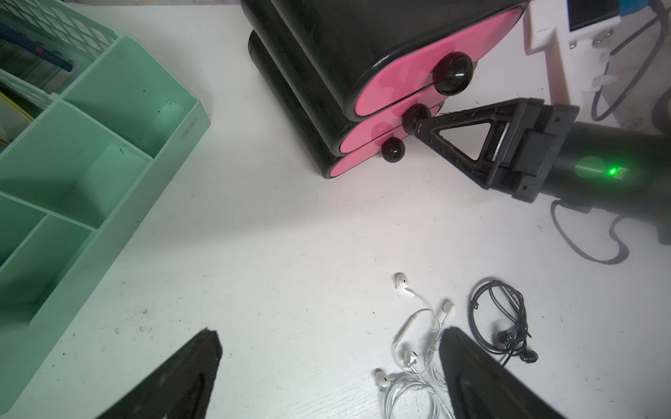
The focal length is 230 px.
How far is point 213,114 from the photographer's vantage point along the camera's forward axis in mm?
314

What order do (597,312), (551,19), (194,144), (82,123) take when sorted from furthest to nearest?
1. (597,312)
2. (194,144)
3. (82,123)
4. (551,19)

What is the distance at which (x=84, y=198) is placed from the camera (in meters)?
0.24

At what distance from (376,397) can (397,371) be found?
0.03 m

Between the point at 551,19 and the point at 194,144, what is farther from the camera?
the point at 194,144

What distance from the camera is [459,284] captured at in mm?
309

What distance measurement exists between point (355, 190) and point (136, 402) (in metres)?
0.28

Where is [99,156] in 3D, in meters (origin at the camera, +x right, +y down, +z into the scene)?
(-0.248, -0.050, 0.250)

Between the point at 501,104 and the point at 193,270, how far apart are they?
0.33 m

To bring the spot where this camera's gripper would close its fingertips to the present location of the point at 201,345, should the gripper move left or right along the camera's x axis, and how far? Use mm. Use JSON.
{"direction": "left", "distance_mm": 46}

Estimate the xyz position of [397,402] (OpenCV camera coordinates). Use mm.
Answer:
(73, 203, 260)

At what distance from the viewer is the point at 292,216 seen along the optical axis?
0.30m

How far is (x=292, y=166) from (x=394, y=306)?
21.1 cm

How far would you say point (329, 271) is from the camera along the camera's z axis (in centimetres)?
28.6

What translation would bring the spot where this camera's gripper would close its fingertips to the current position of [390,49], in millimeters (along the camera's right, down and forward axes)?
(37, -143, 52)

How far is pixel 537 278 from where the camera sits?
13.08 inches

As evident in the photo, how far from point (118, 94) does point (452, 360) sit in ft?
1.14

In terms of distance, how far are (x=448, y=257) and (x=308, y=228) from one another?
0.632ft

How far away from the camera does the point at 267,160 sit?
0.31 meters

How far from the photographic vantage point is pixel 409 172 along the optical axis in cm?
34.1

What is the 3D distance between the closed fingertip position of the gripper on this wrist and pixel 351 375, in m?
0.21

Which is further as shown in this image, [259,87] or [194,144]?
[259,87]

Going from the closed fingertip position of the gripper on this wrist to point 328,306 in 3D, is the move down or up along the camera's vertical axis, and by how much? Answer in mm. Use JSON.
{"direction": "down", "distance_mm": 58}

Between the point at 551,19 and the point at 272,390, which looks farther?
the point at 272,390

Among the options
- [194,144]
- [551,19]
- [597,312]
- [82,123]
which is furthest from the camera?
[597,312]

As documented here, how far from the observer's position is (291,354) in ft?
0.84

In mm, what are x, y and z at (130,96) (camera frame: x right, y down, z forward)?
(-219, -113, 255)
